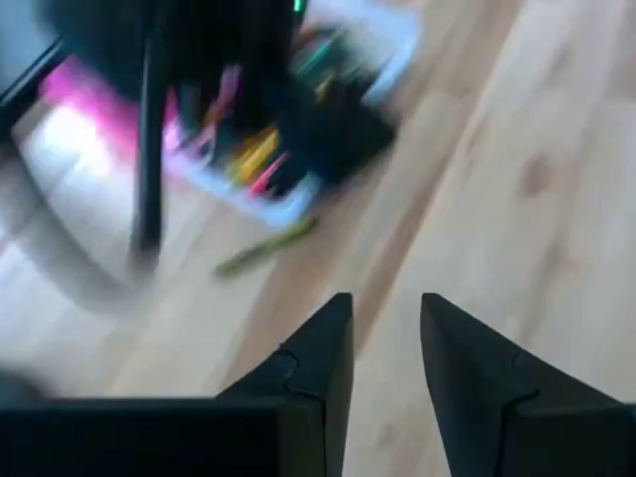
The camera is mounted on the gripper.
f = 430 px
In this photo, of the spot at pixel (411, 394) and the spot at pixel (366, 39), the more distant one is the spot at pixel (366, 39).
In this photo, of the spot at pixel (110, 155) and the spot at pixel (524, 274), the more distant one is the spot at pixel (110, 155).
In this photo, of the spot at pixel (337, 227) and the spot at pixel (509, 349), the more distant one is the spot at pixel (337, 227).
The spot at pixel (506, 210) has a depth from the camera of 12.5 inches.
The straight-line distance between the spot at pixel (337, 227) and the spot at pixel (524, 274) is 5.6 inches.
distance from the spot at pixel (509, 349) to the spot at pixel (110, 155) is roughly 16.3 inches
